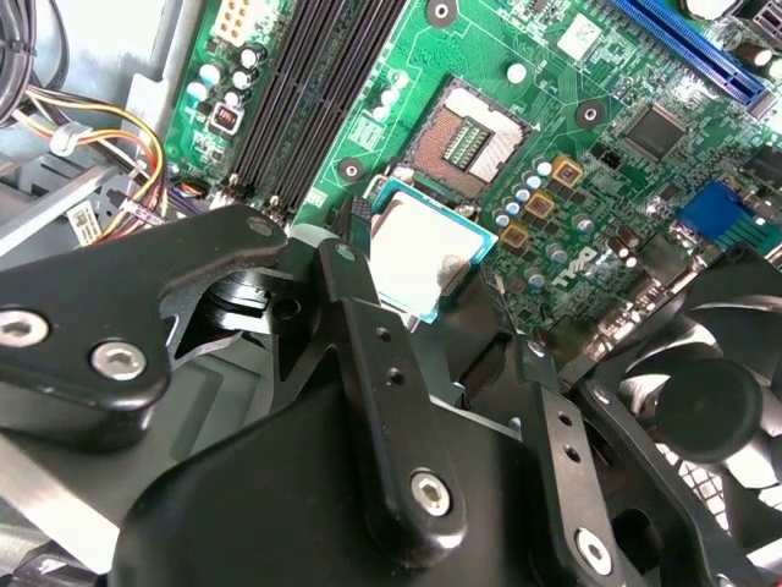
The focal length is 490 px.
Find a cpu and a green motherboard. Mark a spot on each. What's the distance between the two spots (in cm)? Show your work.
Cpu: at (422, 251), depth: about 14.8 cm
Green motherboard: at (587, 184), depth: about 22.0 cm
Gap in the image plane: about 8.8 cm
Depth gap = 22.0 - 14.8 = 7.2 cm
Distance = sqrt(gap in the image plane^2 + depth gap^2) = sqrt(8.8^2 + 7.2^2) = 11.4 cm
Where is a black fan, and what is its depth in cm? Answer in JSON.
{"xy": [709, 391], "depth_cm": 16.2}
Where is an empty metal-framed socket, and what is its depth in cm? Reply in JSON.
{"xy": [471, 137], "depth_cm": 21.0}
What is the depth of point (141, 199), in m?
0.201
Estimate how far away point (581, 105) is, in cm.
20.1
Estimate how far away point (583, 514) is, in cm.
7.7
